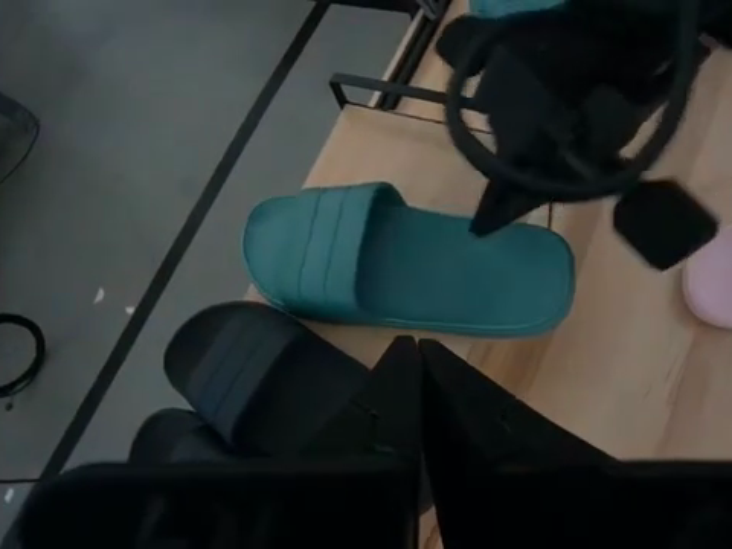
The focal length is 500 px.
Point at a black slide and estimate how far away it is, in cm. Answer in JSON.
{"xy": [266, 380], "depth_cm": 33.4}
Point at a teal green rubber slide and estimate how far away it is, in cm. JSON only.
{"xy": [401, 276], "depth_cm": 36.4}
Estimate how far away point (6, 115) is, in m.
2.256
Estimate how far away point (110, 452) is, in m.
1.541
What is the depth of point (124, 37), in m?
2.303
